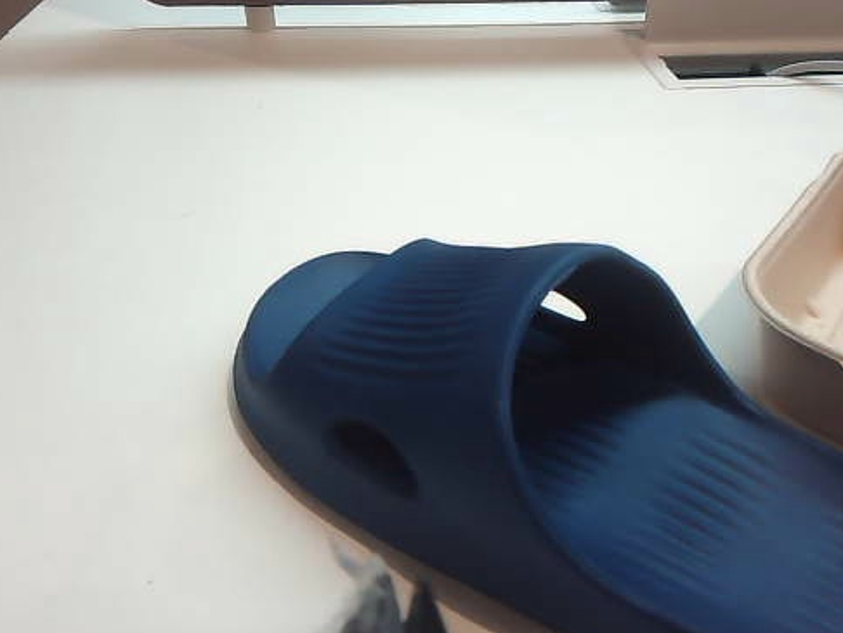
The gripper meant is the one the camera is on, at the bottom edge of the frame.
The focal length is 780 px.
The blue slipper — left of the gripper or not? no
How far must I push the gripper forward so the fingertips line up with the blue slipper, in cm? 12.7
